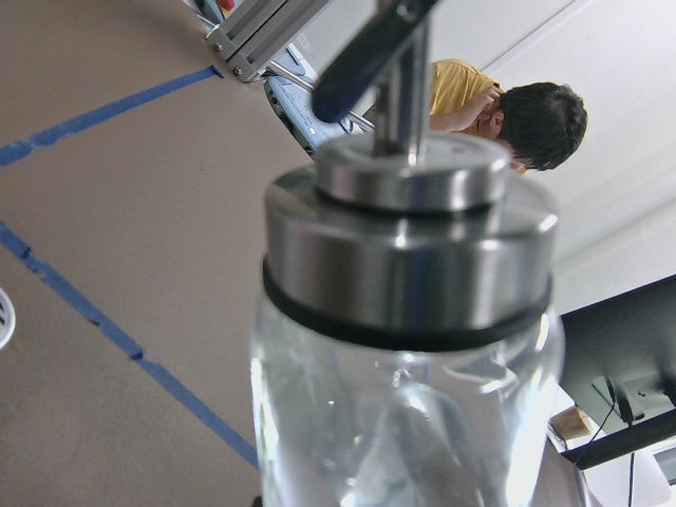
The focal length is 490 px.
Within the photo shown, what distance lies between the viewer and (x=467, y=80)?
51.83 inches

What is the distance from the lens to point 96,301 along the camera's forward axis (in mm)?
268

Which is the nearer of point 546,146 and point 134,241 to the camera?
point 134,241

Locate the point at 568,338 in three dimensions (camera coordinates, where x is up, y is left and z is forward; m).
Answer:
(-0.146, -0.385, 0.820)

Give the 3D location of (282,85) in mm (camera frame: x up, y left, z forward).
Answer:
(306, 104, 896)

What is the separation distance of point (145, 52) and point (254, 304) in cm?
25.5

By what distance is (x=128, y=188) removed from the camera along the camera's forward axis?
1.094ft

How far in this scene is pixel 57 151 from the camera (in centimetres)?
30.1

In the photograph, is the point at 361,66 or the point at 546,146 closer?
the point at 361,66

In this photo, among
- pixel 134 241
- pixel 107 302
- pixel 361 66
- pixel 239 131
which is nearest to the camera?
pixel 361 66

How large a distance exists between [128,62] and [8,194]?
200mm

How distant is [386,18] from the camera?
0.221m

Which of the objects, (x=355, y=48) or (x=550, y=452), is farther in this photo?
(x=550, y=452)

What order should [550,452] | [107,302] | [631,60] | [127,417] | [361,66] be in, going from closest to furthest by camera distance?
[361,66] < [127,417] < [107,302] < [550,452] < [631,60]

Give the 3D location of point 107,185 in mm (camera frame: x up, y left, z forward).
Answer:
(43, 151, 319)

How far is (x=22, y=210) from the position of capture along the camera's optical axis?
0.855 ft

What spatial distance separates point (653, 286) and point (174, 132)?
70.3 cm

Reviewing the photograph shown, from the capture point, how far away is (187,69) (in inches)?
19.11

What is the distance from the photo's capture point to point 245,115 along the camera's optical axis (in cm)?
53.4

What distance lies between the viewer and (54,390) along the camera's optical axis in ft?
0.737

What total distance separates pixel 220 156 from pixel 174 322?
196 millimetres

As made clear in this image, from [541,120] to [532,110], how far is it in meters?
0.033

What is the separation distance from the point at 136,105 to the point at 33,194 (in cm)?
14.7
